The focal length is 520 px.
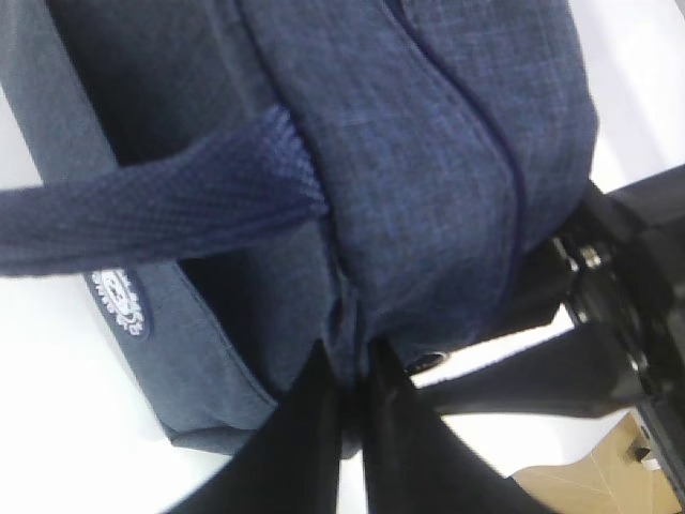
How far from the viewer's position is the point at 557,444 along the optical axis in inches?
11.95

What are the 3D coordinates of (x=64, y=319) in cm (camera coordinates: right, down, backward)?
(-11.1, 3.2, -21.2)

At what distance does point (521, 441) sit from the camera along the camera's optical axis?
11.57 inches

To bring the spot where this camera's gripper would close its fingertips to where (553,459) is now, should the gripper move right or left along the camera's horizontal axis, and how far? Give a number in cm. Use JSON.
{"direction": "right", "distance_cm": 11.7}

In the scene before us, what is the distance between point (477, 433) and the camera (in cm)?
28.3

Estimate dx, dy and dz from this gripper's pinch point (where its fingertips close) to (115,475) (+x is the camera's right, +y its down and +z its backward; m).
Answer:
(-0.091, 0.061, -0.087)

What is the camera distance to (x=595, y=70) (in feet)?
1.27

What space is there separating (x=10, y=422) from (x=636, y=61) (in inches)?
18.06

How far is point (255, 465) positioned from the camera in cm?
7.1

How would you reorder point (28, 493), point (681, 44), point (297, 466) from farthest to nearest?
point (681, 44) → point (28, 493) → point (297, 466)

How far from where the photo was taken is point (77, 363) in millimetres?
211

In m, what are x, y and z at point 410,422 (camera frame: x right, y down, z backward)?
(0.011, 0.029, -0.083)

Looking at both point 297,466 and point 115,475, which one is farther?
point 115,475

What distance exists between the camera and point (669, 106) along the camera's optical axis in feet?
1.37

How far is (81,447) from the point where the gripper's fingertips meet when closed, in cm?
14.2

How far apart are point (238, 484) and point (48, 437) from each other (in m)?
0.17

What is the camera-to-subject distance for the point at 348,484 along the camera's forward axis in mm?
247

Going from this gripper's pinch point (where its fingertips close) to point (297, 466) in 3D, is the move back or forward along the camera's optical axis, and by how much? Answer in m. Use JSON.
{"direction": "back", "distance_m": 0.049}

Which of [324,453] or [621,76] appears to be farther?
[621,76]

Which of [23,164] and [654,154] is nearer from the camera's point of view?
[23,164]

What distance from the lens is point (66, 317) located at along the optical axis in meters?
0.21

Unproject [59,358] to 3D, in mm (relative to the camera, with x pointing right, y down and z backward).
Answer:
(-111, 47, -209)

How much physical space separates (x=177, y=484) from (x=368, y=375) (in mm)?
156

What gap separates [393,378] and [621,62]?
15.72 inches

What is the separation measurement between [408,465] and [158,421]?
0.560 feet

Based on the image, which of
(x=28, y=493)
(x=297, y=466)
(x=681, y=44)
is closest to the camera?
(x=297, y=466)
